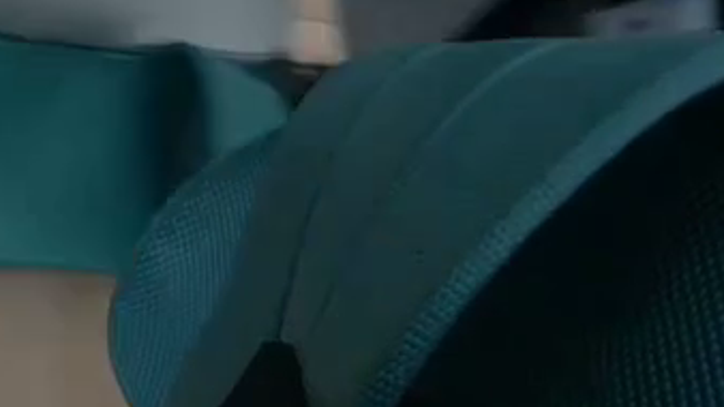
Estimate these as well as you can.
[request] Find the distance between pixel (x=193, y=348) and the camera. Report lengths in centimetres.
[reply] Depth: 14.2 cm.
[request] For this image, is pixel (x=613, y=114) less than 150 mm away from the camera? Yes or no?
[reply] Yes
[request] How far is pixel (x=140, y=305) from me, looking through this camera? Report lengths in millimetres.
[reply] Estimated at 152 mm.
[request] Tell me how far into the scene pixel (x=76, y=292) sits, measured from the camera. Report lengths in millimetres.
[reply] About 439 mm.
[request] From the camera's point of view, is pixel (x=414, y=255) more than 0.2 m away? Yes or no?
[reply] No
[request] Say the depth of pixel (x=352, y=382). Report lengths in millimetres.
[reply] The camera is 84 mm from pixel (x=352, y=382).
